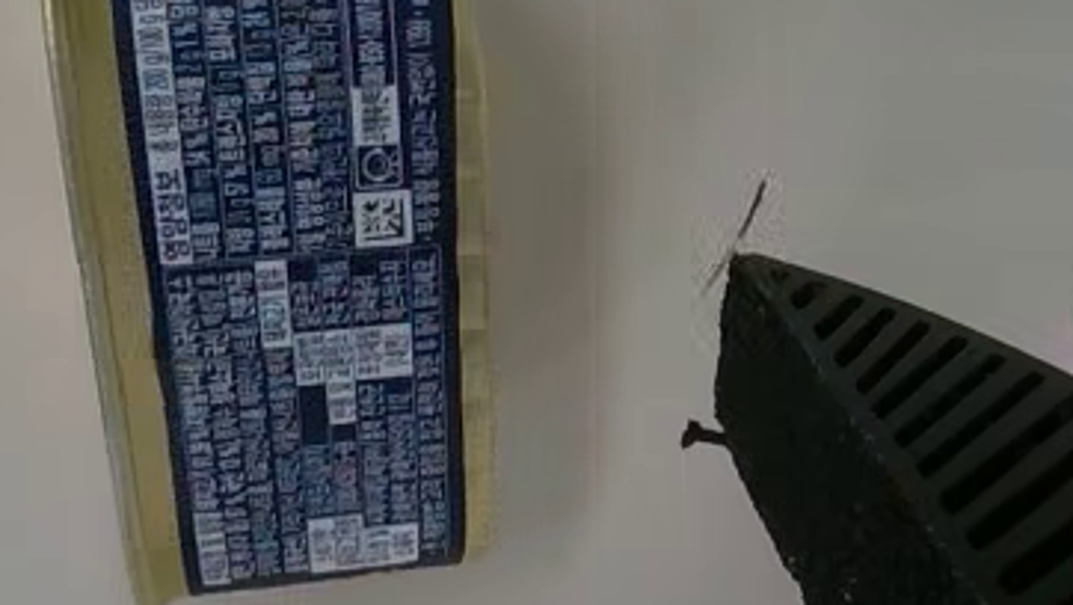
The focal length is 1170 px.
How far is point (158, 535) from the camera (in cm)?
15.9
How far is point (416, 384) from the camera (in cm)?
15.4
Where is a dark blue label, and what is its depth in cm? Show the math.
Pixel: (283, 31)
Edge pixels: (147, 253), (454, 234)
Span in the image = √((454 - 147)² + (253 - 234)²) = 308 px
Actual span ≈ 3.8 cm
Depth = focal length · actual span / span in the image = 1170 · 3.8 / 308 = 14.4 cm
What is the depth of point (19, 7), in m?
0.185
